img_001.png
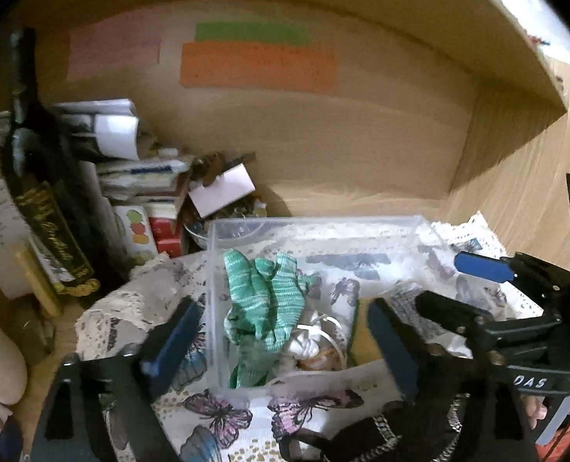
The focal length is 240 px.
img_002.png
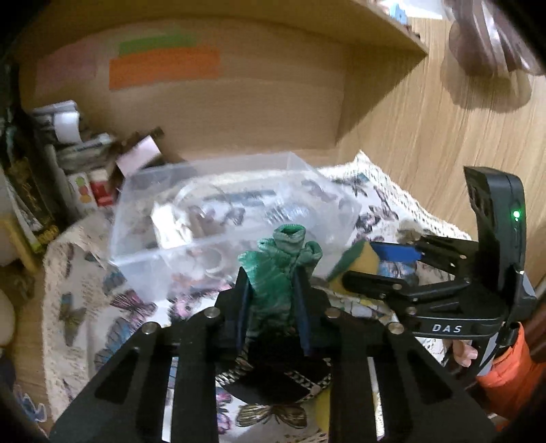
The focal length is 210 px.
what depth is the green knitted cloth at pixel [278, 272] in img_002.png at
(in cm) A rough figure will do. It's roughly 11 centimetres from the lens.
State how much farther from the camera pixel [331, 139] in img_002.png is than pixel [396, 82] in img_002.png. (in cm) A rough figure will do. 21 centimetres behind.
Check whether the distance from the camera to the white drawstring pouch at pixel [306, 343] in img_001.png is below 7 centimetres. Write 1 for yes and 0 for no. 0
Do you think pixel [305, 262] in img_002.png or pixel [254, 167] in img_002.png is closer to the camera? Pixel [305, 262] in img_002.png is closer to the camera.
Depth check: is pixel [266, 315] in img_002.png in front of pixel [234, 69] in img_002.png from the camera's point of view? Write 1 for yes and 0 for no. 1
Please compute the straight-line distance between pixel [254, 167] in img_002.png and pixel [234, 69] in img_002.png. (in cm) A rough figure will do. Approximately 21 centimetres.
